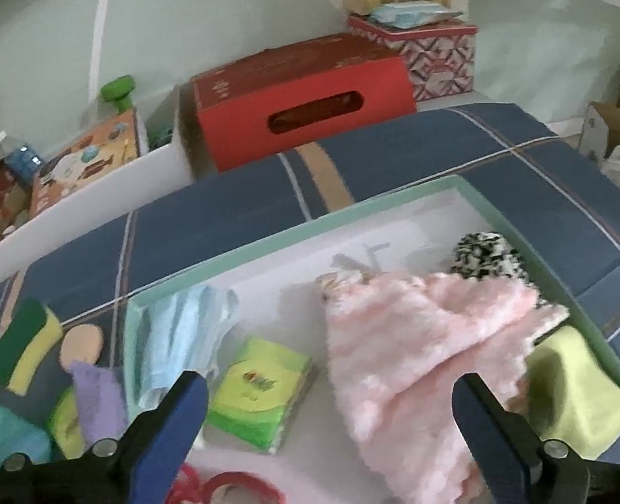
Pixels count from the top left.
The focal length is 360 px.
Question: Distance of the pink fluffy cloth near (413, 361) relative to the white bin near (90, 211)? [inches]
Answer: 18.3 inches.

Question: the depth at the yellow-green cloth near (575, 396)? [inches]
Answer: 4.7 inches.

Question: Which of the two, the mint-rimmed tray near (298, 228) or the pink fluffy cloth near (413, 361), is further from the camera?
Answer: The mint-rimmed tray.

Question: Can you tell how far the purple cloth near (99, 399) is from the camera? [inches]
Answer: 7.6 inches.

